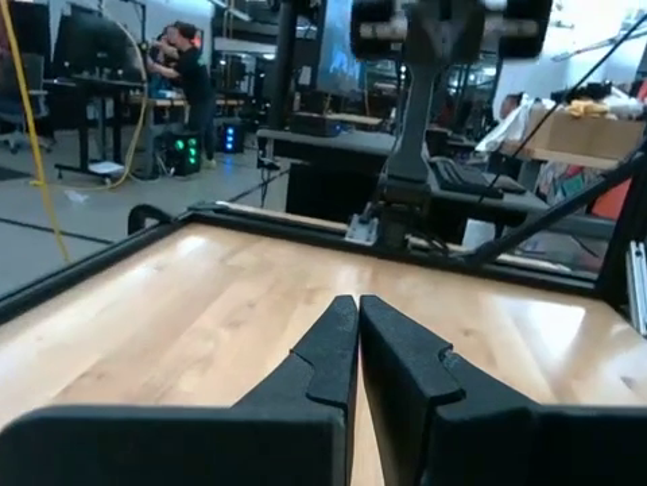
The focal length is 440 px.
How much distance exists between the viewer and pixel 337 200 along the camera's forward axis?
132.4 cm

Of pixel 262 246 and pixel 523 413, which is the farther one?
pixel 262 246

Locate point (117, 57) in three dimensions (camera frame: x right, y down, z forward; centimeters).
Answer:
(-210.7, -189.8, 442.3)

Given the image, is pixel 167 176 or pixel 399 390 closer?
pixel 399 390

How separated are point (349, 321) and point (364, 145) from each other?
1.151 metres

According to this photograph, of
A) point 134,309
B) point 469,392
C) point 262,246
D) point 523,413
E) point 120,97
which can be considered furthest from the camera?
point 120,97

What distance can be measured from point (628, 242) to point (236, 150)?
5.306 meters

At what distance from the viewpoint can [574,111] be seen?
7.381 ft

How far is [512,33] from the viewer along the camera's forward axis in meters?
0.437

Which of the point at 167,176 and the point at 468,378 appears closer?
the point at 468,378

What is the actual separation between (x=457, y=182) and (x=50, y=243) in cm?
279.9

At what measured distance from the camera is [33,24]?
15.286 feet

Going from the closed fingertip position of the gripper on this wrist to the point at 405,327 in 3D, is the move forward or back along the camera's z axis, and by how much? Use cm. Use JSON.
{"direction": "back", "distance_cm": 2.4}

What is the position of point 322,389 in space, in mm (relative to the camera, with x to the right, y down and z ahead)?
(0, 21, 61)

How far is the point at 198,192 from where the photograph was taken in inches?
180.70

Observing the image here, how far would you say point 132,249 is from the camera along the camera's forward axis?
0.664 metres

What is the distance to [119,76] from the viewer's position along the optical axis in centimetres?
446.3

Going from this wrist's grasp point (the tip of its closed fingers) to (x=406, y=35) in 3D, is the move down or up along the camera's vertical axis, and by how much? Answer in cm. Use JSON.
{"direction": "up", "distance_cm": 23.8}

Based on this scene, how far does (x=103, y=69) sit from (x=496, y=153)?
3874mm

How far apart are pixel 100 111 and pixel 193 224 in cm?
452.4

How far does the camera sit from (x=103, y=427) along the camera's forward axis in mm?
34

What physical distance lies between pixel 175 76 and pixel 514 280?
4842 millimetres

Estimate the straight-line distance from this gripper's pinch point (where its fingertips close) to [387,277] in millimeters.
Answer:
618

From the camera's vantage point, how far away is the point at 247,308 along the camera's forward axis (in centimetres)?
55.7

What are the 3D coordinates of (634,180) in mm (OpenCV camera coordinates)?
(489, -99, 691)

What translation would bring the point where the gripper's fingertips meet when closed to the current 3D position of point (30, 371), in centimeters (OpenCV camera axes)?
(-27.1, 9.5, 27.2)

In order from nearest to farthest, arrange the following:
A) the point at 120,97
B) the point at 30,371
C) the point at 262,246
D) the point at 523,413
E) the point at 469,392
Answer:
1. the point at 523,413
2. the point at 469,392
3. the point at 30,371
4. the point at 262,246
5. the point at 120,97
